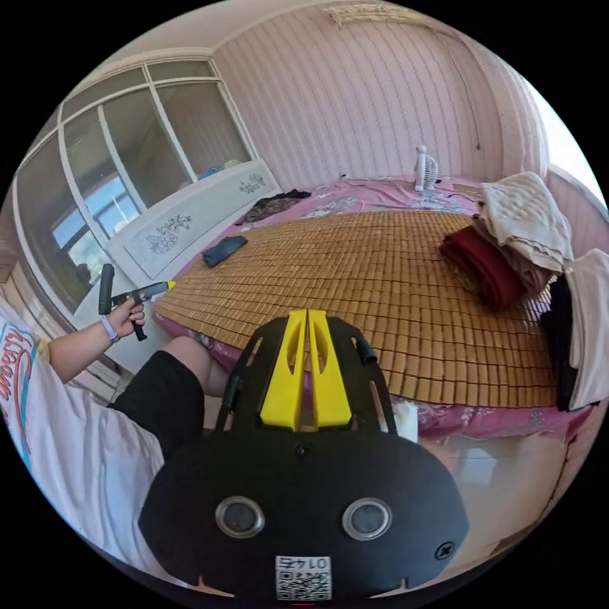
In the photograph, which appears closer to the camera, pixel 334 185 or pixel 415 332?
pixel 415 332

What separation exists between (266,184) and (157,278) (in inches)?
58.60

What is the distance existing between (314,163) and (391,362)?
2.04m

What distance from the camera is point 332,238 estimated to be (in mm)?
654

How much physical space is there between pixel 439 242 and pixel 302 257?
473mm

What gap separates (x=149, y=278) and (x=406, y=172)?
2.31m

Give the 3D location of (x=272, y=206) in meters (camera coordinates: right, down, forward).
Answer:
(-0.271, -0.823, 1.260)

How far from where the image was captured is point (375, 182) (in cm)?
115.8

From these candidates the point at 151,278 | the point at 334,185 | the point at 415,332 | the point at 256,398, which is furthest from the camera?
the point at 334,185

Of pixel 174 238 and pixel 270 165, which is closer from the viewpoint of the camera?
pixel 174 238

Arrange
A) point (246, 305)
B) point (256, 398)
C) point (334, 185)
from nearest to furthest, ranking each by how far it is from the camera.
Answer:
point (256, 398) → point (246, 305) → point (334, 185)

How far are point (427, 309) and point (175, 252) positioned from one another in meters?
1.46

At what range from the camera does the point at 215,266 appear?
0.86 metres

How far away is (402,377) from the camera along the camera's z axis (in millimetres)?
258

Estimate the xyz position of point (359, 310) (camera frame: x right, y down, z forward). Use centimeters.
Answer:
(11.6, 0.0, 38.1)

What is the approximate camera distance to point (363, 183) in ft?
3.98

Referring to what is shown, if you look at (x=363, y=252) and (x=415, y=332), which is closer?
(x=415, y=332)

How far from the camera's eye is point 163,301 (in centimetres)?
84.3

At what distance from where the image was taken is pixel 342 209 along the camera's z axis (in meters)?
0.89

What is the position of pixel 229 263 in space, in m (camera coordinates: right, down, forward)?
(-0.384, -0.233, 0.819)

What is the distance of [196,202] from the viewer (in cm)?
111.1

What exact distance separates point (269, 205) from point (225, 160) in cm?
94.4

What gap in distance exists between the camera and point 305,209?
3.539 feet
